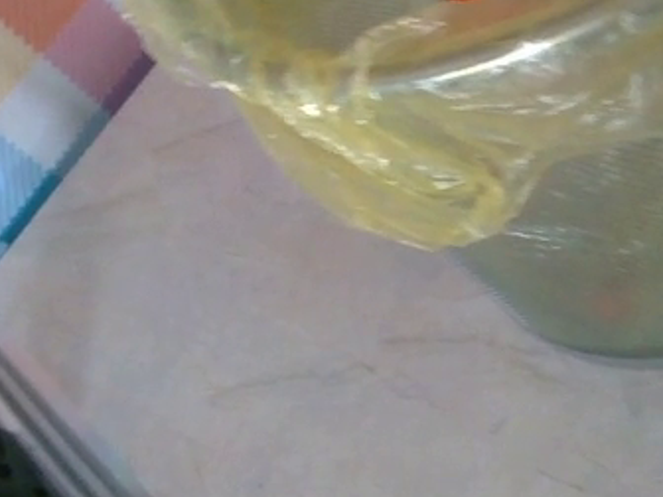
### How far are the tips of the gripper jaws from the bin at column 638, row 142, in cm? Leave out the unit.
16

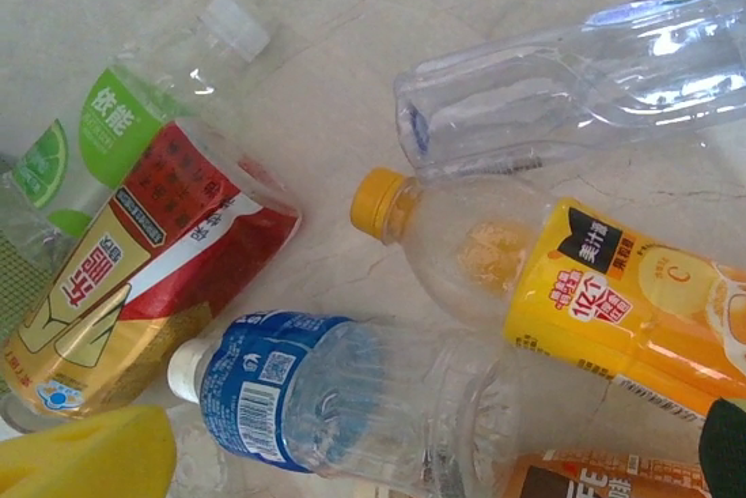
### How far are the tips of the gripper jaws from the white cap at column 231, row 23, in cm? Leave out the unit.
24

